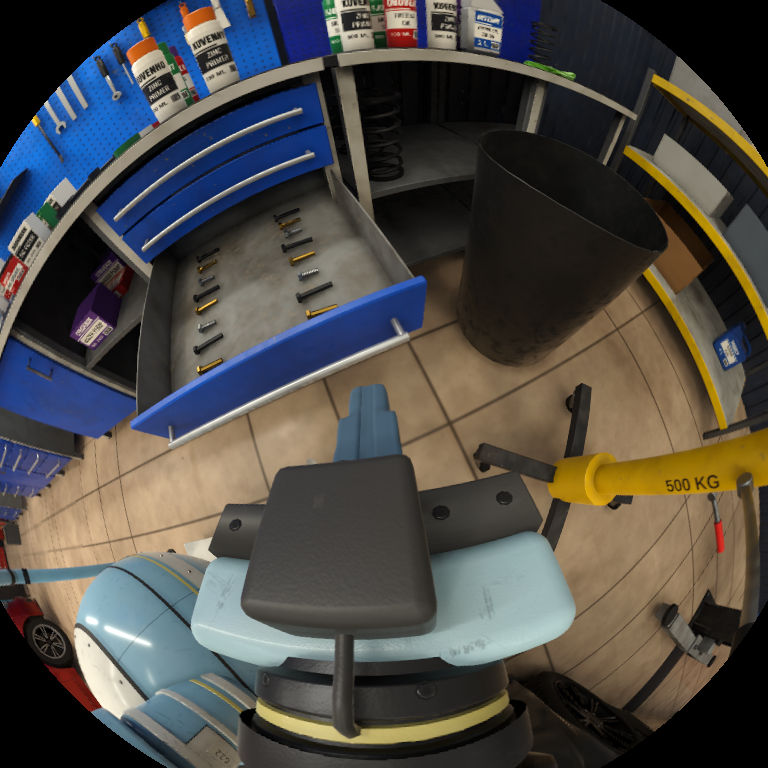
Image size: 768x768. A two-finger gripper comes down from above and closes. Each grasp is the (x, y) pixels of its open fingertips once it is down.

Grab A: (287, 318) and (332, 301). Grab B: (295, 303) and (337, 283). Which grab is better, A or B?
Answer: B

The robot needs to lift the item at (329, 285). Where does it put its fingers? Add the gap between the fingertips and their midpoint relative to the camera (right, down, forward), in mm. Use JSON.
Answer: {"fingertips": [[296, 303], [336, 282]], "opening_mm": 87, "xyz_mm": [-130, -175, 478]}

